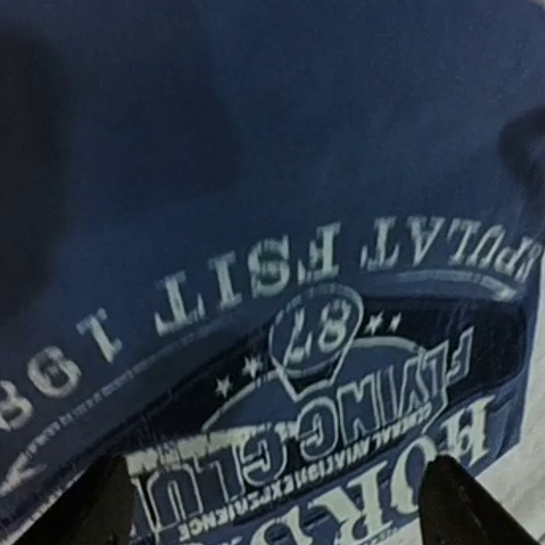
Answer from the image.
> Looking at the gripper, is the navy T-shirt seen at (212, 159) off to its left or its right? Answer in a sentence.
The answer is left.
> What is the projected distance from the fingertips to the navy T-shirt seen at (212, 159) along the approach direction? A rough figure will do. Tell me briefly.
3 inches or so.
